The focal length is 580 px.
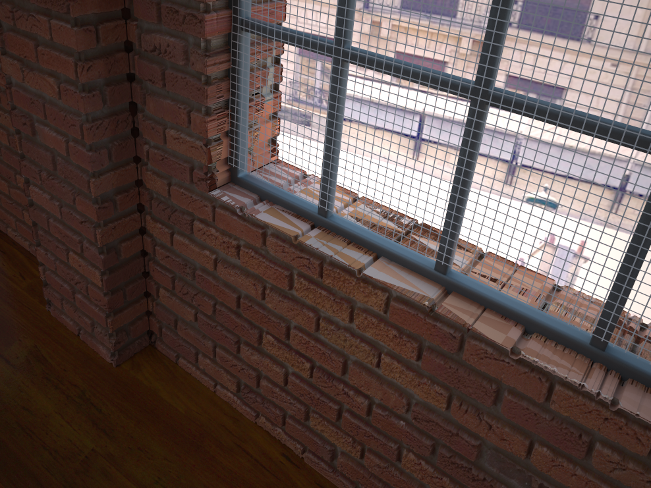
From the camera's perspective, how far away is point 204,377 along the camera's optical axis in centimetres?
183

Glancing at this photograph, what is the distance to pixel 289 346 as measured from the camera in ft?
4.95

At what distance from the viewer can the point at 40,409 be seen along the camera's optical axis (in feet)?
5.64

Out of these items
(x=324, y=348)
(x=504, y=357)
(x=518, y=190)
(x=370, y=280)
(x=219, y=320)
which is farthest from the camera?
(x=518, y=190)

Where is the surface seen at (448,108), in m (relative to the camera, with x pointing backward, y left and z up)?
(-4.63, -1.00, 1.10)

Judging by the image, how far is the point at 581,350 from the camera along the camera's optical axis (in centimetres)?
108

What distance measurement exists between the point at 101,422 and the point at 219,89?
1.02 metres

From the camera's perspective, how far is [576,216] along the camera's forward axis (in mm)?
4607

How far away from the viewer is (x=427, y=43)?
14.6 ft

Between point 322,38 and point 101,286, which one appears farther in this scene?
point 101,286

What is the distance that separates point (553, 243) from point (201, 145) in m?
4.07

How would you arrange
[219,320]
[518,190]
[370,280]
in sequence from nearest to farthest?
[370,280] → [219,320] → [518,190]

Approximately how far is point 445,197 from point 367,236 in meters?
3.90

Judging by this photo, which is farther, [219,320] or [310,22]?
[310,22]

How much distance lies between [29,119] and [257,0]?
752 mm

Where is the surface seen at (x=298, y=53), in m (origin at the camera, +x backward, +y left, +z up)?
(-5.01, 0.24, 1.70)

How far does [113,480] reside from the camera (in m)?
1.57

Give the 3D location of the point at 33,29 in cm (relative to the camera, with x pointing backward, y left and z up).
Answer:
(-136, 71, 52)

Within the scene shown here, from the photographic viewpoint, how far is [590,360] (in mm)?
1073

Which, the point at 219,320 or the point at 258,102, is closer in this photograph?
the point at 258,102

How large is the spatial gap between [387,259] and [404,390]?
292 millimetres

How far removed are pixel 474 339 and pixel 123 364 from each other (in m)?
1.20

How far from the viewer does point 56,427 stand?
5.51 feet
